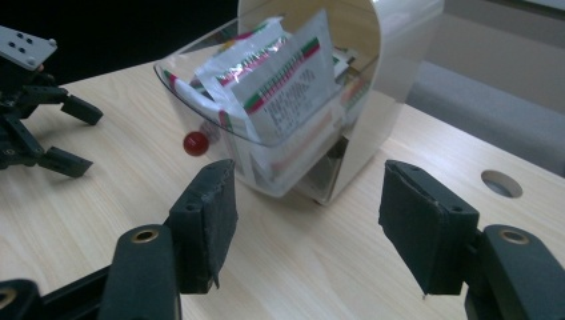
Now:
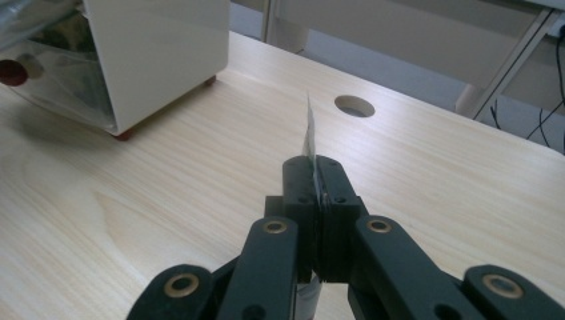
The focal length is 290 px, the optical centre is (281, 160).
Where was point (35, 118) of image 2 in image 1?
hidden
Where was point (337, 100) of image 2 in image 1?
[483, 175]
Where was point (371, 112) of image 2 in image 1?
[518, 192]
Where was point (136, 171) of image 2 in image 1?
[337, 235]
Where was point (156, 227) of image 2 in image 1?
[364, 289]
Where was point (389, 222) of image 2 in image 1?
on the gripper
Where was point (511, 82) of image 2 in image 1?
out of view
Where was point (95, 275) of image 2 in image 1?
out of view
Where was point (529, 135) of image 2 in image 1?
out of view
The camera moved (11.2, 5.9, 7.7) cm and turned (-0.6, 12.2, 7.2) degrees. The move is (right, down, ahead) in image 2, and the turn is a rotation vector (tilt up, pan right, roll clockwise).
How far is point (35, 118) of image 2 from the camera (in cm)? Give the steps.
In image 1: hidden, so can't triangulate
Estimated depth ≈ 24.5 cm
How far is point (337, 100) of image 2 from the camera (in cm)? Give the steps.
In image 1: (483, 175)
Lens distortion: small
Corrected for the turn = (483, 175) rotated by (0.6, -12.2, -7.2) degrees = (402, 151)
Shift in x = 402 - 337 = 65 px
Pixels from centre = 402 - 281 = 121 px
Depth = (focal length · move right - pixels from centre · move ahead) / shift = (290 · 11.2 - 121 · 7.7) / 65 = (3248 - 931.7) / 65 = 2316.3 / 65 = 35.6 cm
